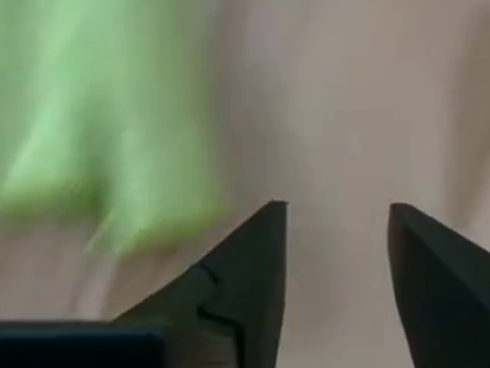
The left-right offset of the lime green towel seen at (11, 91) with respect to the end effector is 9.2 cm left.
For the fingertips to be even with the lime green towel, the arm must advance 3.7 cm.
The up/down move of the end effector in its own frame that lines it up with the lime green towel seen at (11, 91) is 2.2 cm up.
